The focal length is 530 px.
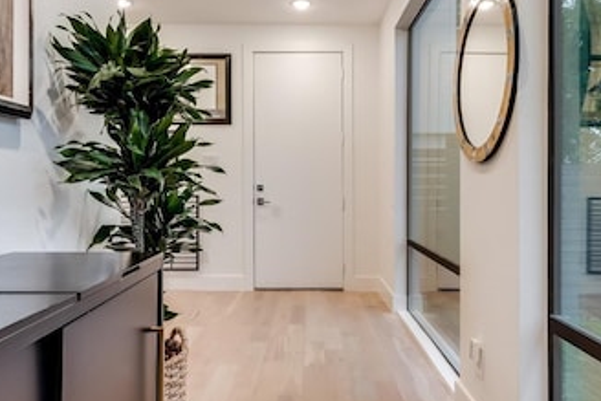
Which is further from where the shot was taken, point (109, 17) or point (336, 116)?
point (336, 116)

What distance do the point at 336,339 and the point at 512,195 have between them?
2.05 m

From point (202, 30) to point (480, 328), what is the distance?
152 inches

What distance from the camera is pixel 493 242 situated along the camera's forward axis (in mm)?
1948

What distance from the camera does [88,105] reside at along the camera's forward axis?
177cm

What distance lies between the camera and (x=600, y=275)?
152 centimetres

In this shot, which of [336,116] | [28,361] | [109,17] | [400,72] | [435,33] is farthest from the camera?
[336,116]

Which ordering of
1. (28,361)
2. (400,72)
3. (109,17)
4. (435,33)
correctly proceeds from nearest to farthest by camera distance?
1. (28,361)
2. (109,17)
3. (435,33)
4. (400,72)

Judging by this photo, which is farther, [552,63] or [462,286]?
[462,286]

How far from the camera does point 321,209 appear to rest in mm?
4998

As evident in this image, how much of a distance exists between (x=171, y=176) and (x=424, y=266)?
2481 mm

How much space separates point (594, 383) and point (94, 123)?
1.96 metres

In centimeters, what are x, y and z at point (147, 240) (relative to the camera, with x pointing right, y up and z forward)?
(-55, -14, 191)

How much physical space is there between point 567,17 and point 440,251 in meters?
1.89

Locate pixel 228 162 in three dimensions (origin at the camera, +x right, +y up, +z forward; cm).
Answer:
(-67, 37, 494)

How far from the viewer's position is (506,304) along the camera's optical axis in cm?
183

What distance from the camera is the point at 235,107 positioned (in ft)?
16.1

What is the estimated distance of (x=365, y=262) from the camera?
16.5 feet

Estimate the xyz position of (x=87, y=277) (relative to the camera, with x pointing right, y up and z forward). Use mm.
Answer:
(-459, -165, 1148)

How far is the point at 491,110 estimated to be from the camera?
1948 millimetres

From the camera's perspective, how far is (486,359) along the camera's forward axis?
6.70ft

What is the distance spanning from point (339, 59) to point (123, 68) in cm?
355

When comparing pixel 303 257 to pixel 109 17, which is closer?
pixel 109 17
